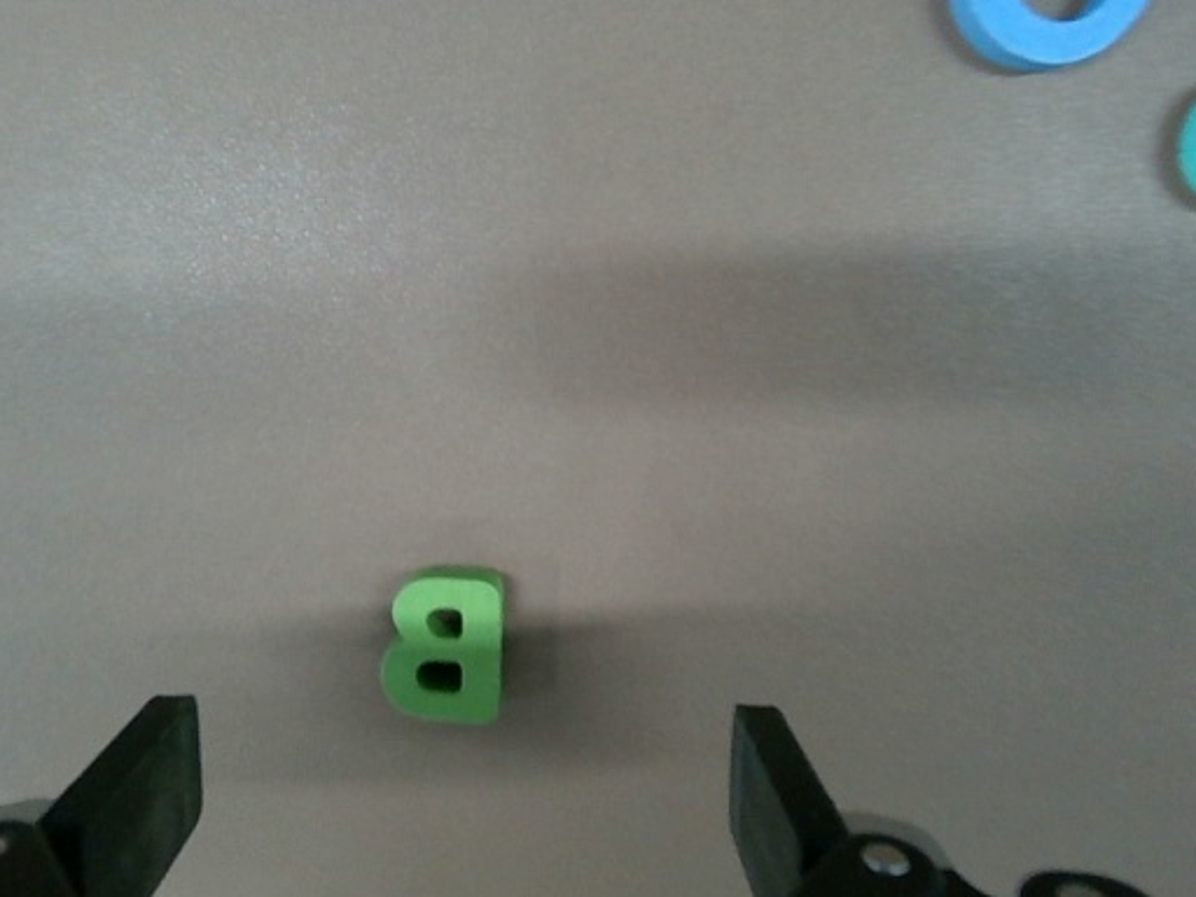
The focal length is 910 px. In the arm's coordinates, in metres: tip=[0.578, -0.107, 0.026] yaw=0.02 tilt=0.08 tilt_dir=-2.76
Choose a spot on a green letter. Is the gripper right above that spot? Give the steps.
Green letter: at (440, 669)
Where the gripper would land: (482, 693)
Offset right in the picture ≈ -0.009 m
Offset up in the picture ≈ 0.003 m
Picture right, in the arm's axes = (cos(yaw), sin(yaw)) = (cos(0.02), sin(0.02)) = (1.000, 0.020)
Picture up, in the arm's axes = (-sin(yaw), cos(yaw)) = (-0.020, 1.000)
Move = offset right × picture right + offset up × picture up = -0.009 × (1.000, 0.020) + 0.003 × (-0.020, 1.000) = (-0.009, 0.003) m
Target = tip + move = (0.578, -0.107) + (-0.009, 0.003) = (0.569, -0.104) m
Length of the move = √((-0.009)² + 0.003²) = 0.009 m
Lined up (within 0.02 m)? 0.009 < 0.02, so yes
